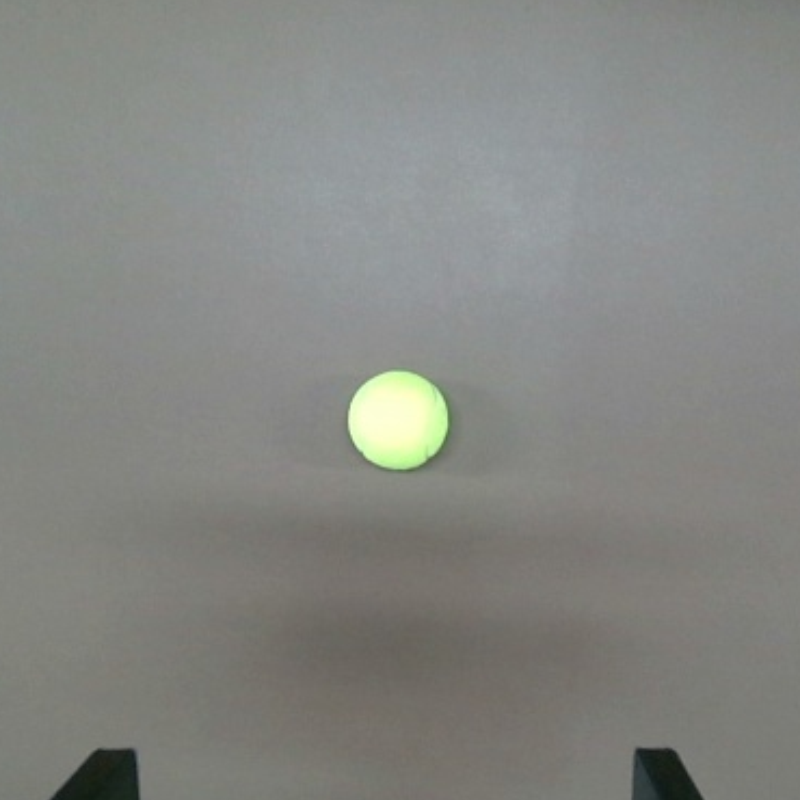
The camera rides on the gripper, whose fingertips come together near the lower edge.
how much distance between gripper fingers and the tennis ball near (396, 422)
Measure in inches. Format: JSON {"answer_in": 15.2}
